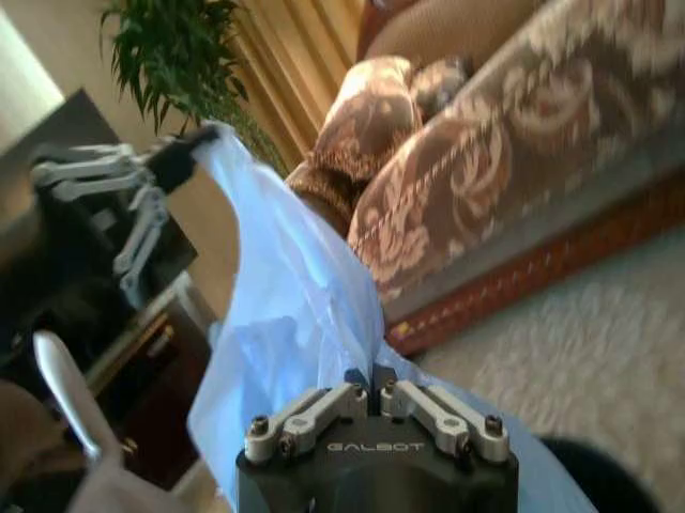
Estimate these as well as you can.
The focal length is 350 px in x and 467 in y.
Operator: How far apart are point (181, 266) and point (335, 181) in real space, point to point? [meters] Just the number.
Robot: 1.64
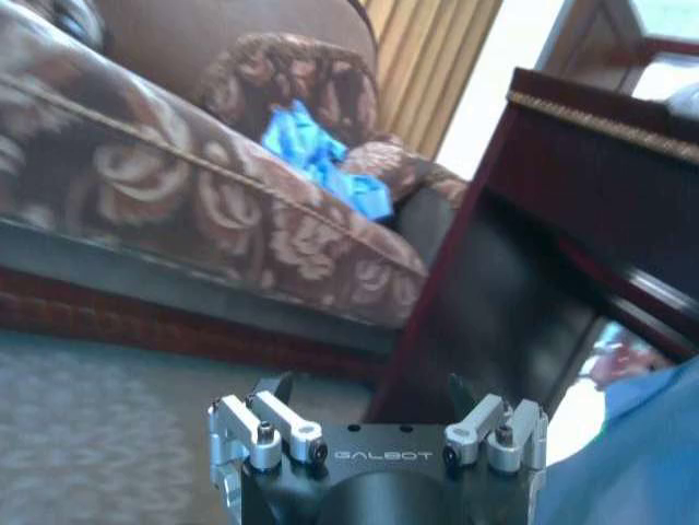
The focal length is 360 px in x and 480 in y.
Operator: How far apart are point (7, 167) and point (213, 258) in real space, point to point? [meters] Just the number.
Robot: 0.31
